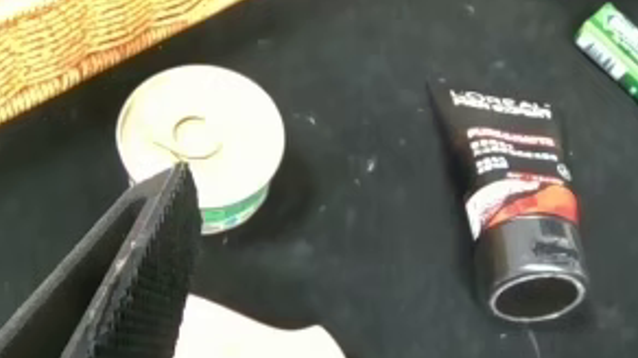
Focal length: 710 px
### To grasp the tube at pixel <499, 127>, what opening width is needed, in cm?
4.8 cm.

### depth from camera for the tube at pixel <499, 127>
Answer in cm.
34.5 cm.

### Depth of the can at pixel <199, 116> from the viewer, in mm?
289 mm.

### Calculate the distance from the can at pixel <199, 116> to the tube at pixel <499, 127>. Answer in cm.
14.2 cm.

